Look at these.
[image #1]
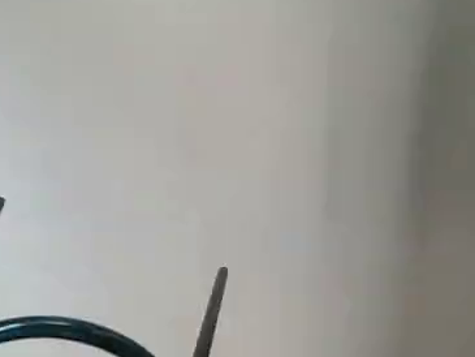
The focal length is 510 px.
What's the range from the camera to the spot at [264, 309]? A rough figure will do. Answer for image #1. About 37 centimetres
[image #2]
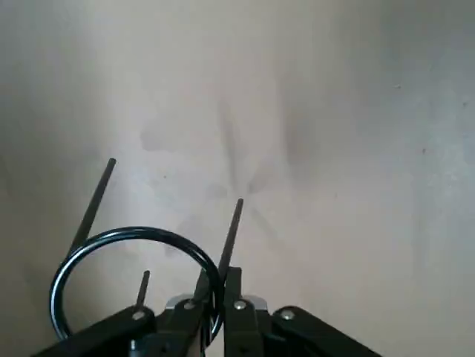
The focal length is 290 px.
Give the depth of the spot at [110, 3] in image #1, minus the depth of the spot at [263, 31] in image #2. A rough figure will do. 11 centimetres
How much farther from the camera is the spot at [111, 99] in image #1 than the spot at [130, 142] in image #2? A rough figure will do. 9 centimetres
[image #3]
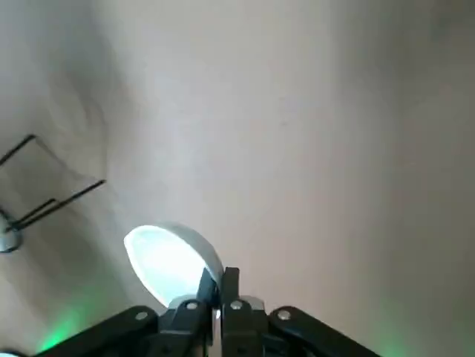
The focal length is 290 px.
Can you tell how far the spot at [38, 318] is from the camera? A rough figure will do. About 65 centimetres
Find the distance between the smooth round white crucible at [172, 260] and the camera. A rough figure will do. About 17 centimetres
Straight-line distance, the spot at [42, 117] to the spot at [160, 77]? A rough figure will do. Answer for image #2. About 12 centimetres
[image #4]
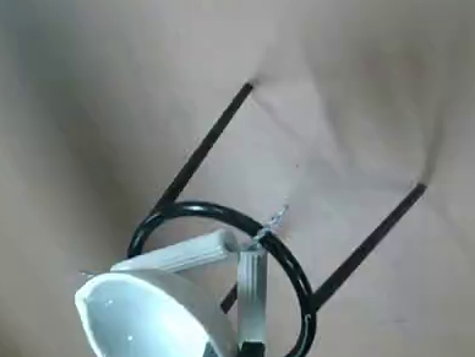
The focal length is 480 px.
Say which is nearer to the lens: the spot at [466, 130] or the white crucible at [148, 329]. The white crucible at [148, 329]
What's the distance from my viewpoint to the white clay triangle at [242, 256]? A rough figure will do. About 16 centimetres
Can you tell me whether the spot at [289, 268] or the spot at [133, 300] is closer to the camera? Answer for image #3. The spot at [289, 268]
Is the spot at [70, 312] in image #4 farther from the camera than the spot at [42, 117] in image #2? Yes
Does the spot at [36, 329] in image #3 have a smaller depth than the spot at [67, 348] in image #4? No
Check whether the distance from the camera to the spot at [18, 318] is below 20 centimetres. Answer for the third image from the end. No
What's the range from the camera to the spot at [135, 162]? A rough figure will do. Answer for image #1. About 36 centimetres
